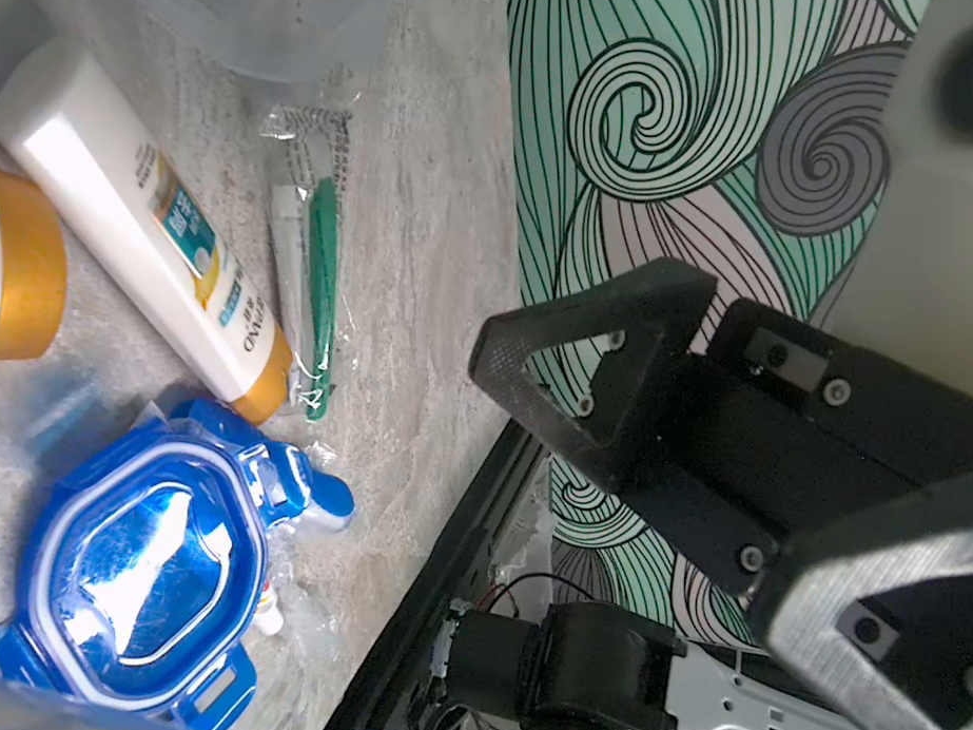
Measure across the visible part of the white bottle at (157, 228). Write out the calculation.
Physical size ≈ 3.0 cm
Edges: (108, 269), (192, 201)
Size in pixels = sqrt((192 - 108)^2 + (269 - 201)^2) = 108 px
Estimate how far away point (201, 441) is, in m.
0.233
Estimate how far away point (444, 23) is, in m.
0.401
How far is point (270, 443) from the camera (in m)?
0.263
